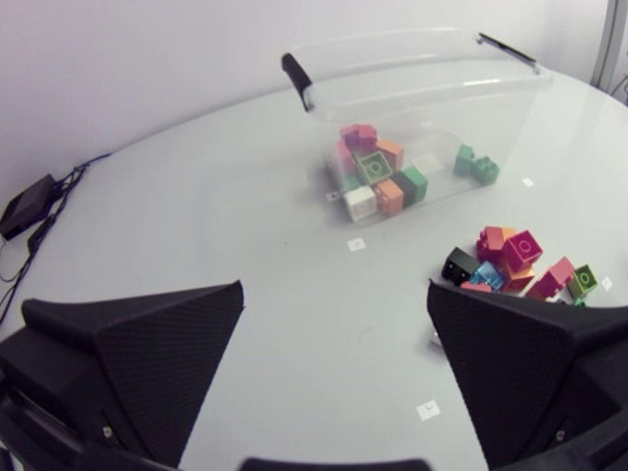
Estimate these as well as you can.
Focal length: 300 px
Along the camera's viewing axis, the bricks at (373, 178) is 29.4 cm out.
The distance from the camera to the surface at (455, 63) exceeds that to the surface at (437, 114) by 12.0 cm.
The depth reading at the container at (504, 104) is 24.2 cm.
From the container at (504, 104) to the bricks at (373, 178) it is 16.7 cm.
